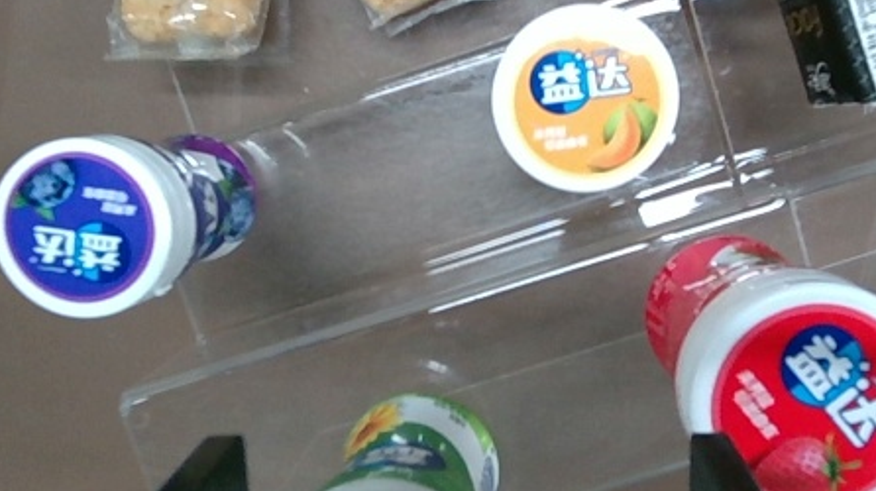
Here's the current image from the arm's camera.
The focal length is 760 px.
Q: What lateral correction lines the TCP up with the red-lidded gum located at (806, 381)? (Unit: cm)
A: Right 7.0 cm.
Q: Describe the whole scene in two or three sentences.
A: Several round tubs with white-rimmed lids and Chinese lettering are spread over a grey-brown tiled surface, in and around a clear plastic tray. Parts of wrapped snacks and a black package show along the top edge. Two dark gripper tips are visible at the bottom.
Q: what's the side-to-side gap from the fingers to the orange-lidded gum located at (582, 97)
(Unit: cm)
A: Right 2.6 cm.
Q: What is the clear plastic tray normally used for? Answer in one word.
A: Holding
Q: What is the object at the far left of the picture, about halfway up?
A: It is a tub of gum with a purple-blue label showing blueberries.
